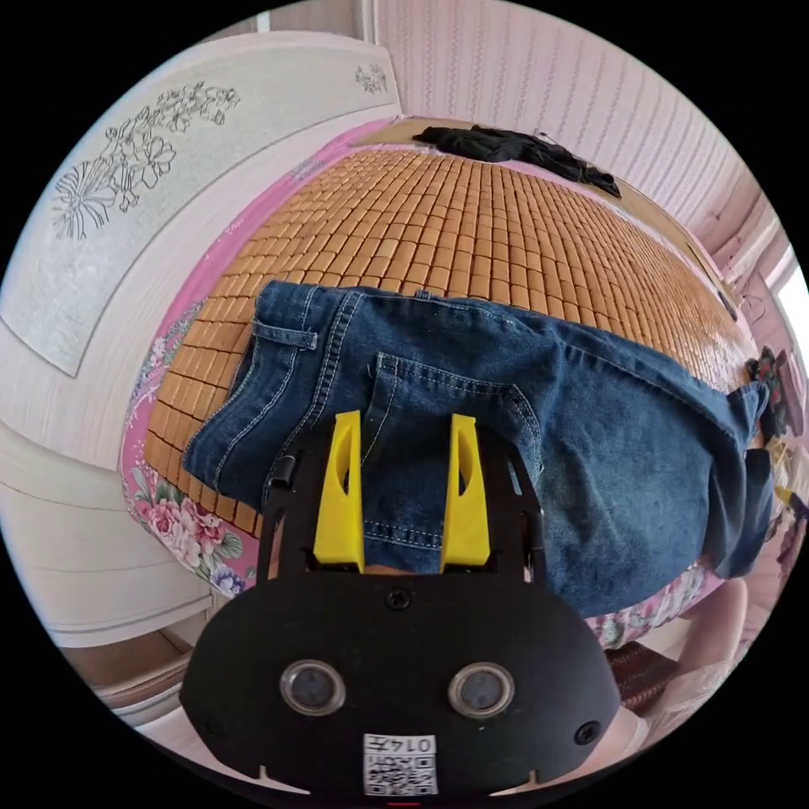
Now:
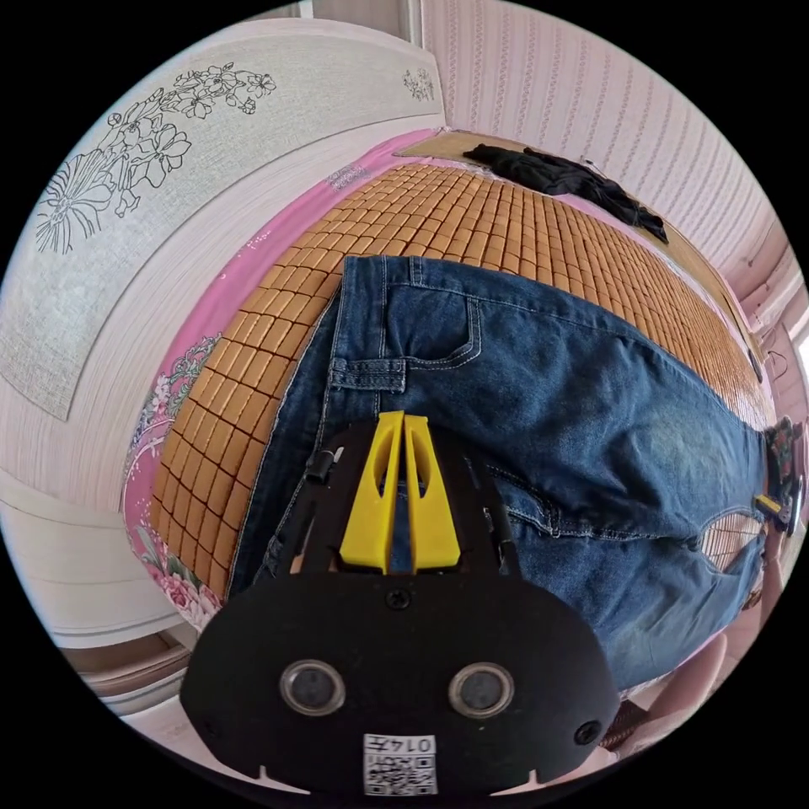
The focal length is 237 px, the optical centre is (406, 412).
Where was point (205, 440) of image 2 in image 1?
[194, 367]
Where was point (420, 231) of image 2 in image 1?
[363, 200]
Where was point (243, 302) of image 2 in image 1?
[224, 271]
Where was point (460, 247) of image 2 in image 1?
[396, 206]
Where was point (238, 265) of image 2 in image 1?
[219, 247]
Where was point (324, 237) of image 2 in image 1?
[288, 215]
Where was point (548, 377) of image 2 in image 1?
moved
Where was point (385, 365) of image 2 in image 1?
moved
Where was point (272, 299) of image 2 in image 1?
[248, 263]
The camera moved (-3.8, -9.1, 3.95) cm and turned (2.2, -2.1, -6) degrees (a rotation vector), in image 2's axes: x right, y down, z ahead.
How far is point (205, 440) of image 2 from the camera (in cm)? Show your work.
Match in image 1: (194, 367)
Lens distortion: too large to triangulate
Estimated depth ~ 16.7 cm
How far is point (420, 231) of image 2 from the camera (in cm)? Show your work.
Match in image 1: (363, 200)
Lens distortion: too large to triangulate
Estimated depth ~ 24.7 cm
